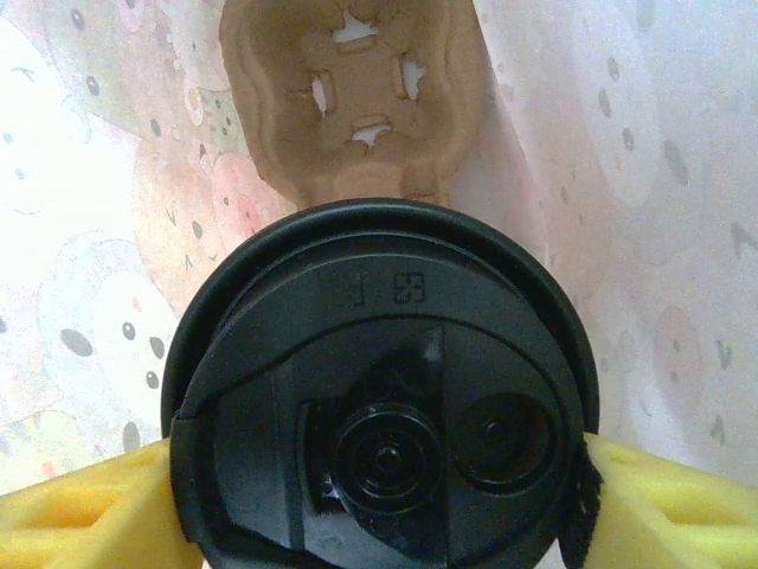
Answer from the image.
Input: Figure out the three-component gripper-frame offset to the takeout coffee near column 379, row 403.
Output: left by 0.0 cm, then up by 2.2 cm, then back by 0.8 cm
